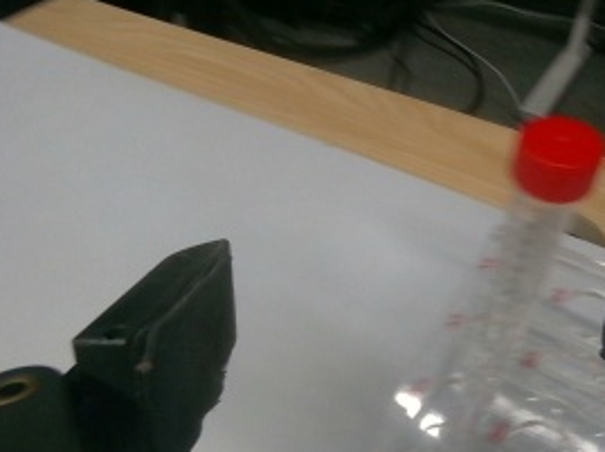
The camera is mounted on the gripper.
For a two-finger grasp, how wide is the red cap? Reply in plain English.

I'd say 1.8 centimetres.

